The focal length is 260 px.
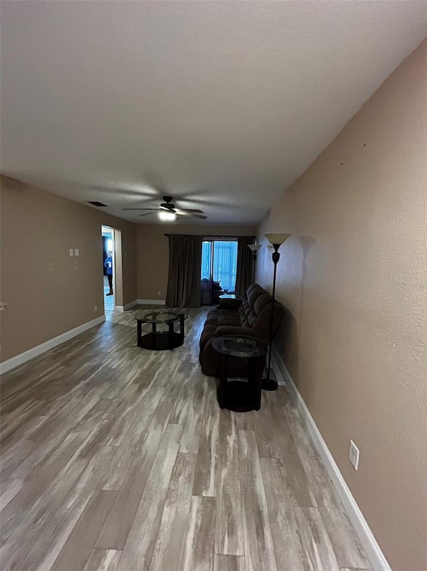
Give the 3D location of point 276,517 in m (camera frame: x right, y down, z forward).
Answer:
(0.36, 1.31, 1.48)

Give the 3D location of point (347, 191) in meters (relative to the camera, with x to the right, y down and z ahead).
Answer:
(0.85, -0.60, 1.67)

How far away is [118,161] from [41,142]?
0.62 meters

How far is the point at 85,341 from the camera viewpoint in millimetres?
4402

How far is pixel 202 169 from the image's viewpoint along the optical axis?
8.77 ft

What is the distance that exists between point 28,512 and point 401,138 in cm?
271

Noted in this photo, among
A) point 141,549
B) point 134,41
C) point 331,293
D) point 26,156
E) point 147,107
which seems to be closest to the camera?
point 134,41

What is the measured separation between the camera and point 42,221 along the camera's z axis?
148 inches

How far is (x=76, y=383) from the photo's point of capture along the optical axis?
295cm

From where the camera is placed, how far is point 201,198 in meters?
3.99

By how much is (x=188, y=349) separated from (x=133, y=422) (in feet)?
6.05

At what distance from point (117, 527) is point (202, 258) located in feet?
21.1

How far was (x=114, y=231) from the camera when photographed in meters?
6.48

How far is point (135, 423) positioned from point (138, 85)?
244cm

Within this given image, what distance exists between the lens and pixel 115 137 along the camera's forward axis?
1990 millimetres

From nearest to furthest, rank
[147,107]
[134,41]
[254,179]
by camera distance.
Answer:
[134,41] → [147,107] → [254,179]

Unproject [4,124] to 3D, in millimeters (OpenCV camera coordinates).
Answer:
(-1454, -1120, 1822)

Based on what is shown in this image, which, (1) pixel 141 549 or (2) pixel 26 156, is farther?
(2) pixel 26 156

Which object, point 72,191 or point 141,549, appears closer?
point 141,549

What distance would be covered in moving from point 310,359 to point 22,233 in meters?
3.75

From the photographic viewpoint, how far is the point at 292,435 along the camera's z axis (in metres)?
2.17

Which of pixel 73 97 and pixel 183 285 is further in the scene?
pixel 183 285

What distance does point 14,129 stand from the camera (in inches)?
74.3
